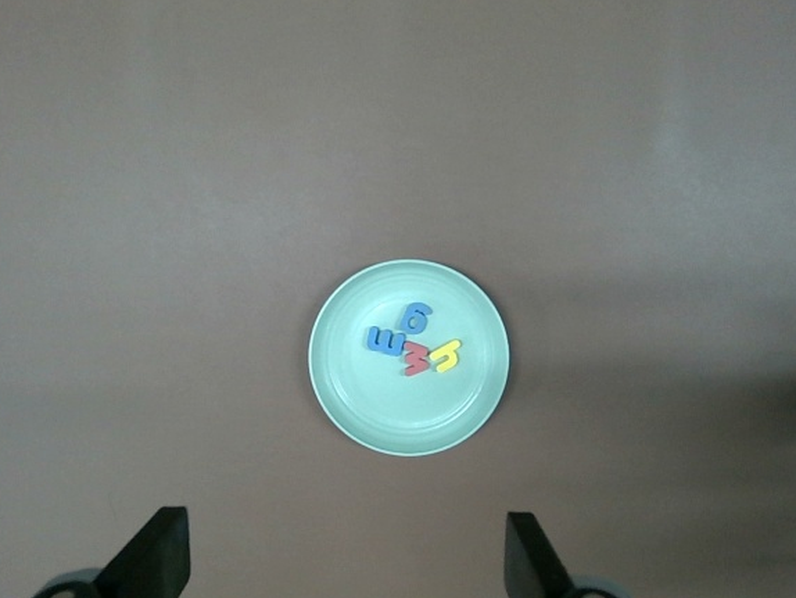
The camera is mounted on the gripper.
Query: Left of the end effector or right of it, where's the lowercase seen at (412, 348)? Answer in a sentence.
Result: Measured against the claw, the lowercase seen at (412, 348) lies right.
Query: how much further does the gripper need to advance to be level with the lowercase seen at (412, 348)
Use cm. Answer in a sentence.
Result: In the pointing direction, the distance still to close between the jaws and the lowercase seen at (412, 348) is 39.2 centimeters.
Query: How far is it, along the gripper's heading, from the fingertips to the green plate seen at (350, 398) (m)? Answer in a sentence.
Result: Looking down the gripper's axis, the fingertips are behind the green plate seen at (350, 398) by 0.399 meters.
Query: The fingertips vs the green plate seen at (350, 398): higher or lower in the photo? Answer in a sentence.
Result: In the photo, the fingertips appear lower than the green plate seen at (350, 398).
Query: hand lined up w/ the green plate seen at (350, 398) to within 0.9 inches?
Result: no
